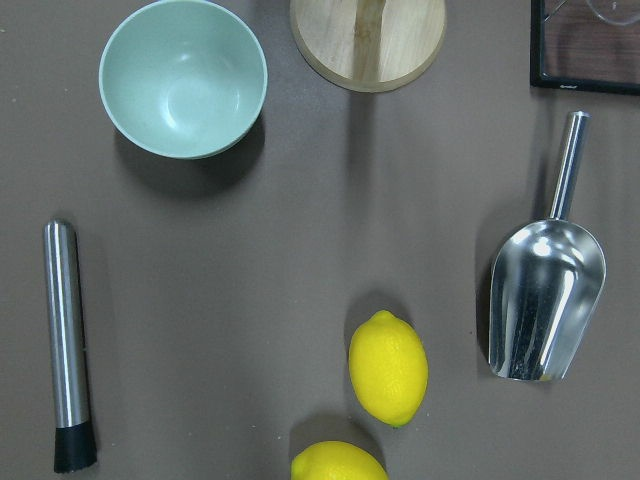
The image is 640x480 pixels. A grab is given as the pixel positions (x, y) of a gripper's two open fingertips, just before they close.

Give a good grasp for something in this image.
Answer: [[337, 367], [435, 366]]

